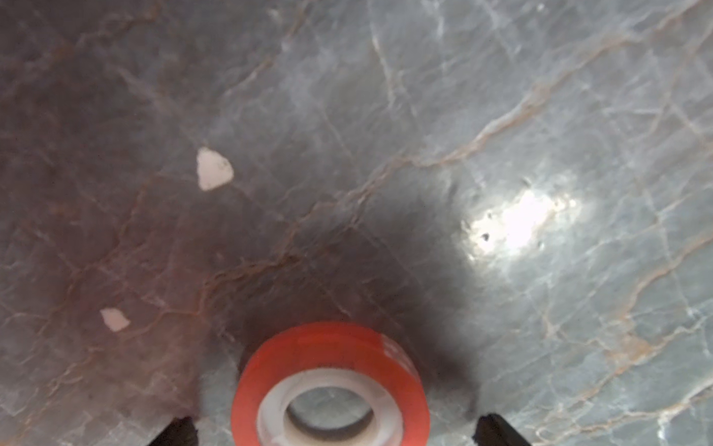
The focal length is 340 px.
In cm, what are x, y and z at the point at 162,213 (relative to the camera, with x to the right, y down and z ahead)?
(-4.6, -0.2, 7.8)

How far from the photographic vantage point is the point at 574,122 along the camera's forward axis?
7.6 cm

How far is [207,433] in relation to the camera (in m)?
0.100

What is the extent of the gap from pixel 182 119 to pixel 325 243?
4.0 centimetres

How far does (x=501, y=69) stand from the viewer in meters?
0.072

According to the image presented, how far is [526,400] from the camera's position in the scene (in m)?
0.099

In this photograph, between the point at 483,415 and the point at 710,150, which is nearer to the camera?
the point at 710,150

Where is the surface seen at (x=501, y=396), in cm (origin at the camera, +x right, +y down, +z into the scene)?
(4.1, 4.7, 9.9)

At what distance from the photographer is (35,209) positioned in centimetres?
7.6

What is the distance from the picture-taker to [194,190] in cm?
7.7

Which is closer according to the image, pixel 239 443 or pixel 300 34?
pixel 300 34

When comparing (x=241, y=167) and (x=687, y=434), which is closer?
(x=241, y=167)

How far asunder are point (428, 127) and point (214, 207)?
2.00 inches

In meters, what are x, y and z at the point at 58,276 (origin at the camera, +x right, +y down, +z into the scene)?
(-0.076, 0.013, 0.082)

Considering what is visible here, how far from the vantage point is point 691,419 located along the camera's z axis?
10.5cm

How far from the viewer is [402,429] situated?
9.2 cm

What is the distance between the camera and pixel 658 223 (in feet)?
0.277

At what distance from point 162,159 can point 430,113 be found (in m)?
0.059

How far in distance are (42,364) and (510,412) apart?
134 millimetres
